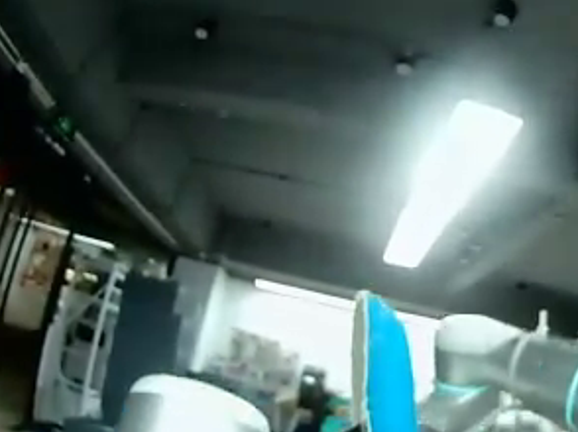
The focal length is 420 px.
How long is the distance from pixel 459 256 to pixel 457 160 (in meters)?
2.22

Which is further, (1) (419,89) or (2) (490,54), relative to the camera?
(1) (419,89)

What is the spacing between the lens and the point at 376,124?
2.54 metres

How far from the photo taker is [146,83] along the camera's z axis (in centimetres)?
281.3

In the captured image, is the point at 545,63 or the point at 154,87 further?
the point at 154,87

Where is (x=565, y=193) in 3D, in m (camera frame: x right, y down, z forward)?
(1.720, -0.198, 2.222)

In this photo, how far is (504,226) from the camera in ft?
10.08

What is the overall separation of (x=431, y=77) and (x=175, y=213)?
279.0 cm

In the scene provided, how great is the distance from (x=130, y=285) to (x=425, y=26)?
193.9 centimetres

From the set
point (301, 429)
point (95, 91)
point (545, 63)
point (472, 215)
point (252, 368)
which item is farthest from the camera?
point (252, 368)

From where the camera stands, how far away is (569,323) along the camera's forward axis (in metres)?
3.91

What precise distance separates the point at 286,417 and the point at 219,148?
2.74 metres

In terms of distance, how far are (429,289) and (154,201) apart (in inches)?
121.27

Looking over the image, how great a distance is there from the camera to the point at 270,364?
4.37 metres

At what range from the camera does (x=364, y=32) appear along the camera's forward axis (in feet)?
7.04

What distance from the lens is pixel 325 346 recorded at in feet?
14.93

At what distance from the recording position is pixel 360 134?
2692 mm

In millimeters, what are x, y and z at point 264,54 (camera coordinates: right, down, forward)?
(-202, -1046, 2564)

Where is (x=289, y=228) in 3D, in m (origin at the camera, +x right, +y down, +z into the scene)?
(0.011, 0.141, 4.646)

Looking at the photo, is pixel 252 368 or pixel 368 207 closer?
pixel 368 207

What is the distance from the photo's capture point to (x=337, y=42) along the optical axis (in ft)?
7.52

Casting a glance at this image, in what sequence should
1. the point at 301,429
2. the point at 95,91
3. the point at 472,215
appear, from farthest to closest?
the point at 301,429, the point at 472,215, the point at 95,91

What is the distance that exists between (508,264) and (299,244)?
2.31 meters
